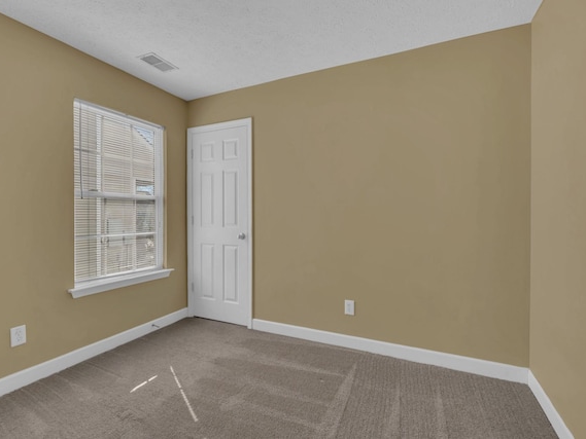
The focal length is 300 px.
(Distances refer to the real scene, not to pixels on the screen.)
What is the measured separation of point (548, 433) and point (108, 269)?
11.0ft

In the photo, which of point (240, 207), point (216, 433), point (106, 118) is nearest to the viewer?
point (216, 433)

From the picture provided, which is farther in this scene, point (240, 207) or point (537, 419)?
point (240, 207)

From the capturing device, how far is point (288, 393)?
2091 millimetres

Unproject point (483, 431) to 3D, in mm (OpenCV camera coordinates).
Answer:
(1067, 1191, 1732)

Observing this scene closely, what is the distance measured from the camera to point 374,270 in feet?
8.86

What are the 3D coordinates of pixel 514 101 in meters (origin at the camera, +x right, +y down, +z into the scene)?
(1.61, -0.86, 2.26)

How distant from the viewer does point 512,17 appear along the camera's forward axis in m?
2.14

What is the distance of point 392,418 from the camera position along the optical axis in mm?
1841

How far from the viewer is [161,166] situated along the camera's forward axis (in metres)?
3.28

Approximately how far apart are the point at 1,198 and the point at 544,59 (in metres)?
3.68

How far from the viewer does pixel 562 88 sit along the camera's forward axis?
172cm

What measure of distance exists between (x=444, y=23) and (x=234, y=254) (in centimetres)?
274

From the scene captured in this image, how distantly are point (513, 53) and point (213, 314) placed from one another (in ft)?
11.9

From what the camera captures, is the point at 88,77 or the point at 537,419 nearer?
the point at 537,419

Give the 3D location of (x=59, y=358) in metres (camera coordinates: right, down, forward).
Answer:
(-1.81, 1.08, 2.31)

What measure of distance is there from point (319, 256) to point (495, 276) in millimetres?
1404

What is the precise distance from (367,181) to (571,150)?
135 cm

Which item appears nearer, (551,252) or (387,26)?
(551,252)

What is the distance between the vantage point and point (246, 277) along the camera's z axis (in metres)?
3.27

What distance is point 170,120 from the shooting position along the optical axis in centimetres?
337

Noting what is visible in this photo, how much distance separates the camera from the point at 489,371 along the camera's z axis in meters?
2.30

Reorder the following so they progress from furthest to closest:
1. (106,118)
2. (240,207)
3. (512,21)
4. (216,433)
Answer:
(240,207) → (106,118) → (512,21) → (216,433)
